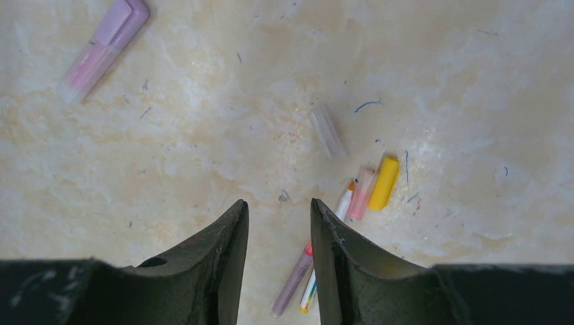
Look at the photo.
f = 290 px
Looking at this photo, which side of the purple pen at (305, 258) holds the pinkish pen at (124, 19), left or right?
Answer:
left
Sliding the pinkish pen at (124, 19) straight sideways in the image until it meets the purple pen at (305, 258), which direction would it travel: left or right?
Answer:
right
